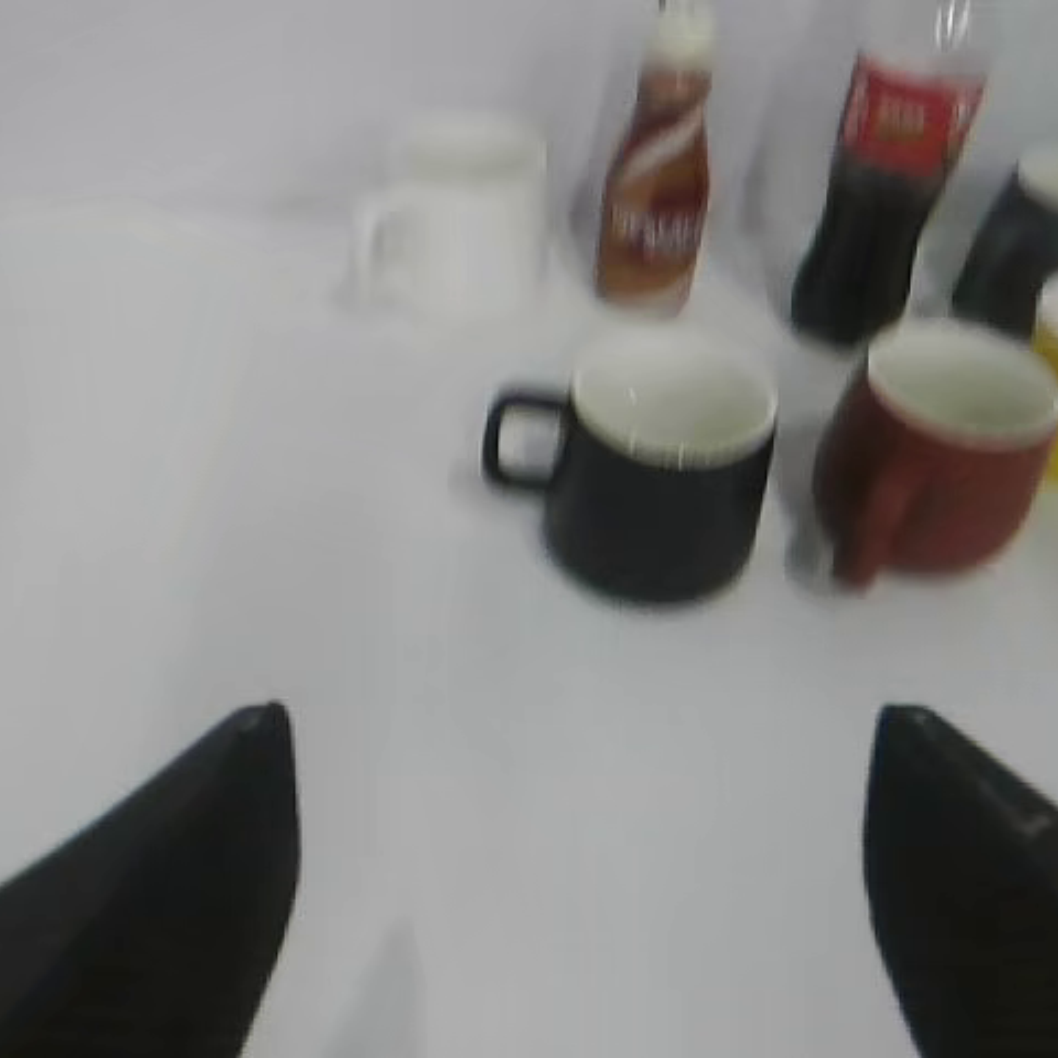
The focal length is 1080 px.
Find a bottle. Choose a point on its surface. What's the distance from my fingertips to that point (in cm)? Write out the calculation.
Where the fingertips would meet: at (578, 812), depth ~ 12.0 cm
Bottle: at (657, 177), depth ~ 55.2 cm
Ahead = object depth - fingertip depth = 55.2 - 12.0 = 43.2 cm
Right of the fingertips ~ 5.0 cm
Down from the fingertips ~ -19.5 cm
Total distance = sqrt(ahead**2 + right**2 + down**2) = sqrt(43.2**2 + 5.0**2 + (-19.5)**2) = 47.7 cm
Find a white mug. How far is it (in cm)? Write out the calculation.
Position in the image: (452, 236)
Opposite edges: (451, 115), (451, 318)
Apparent size = 318 - 115 = 203 px
Actual size ~ 11.0 cm
Distance = focal length * actual size / apparent size = 1080 * 11.0 / 203 = 58.5 cm
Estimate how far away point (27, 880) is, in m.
0.082
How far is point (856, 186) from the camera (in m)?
0.536
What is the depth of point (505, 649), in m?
0.420
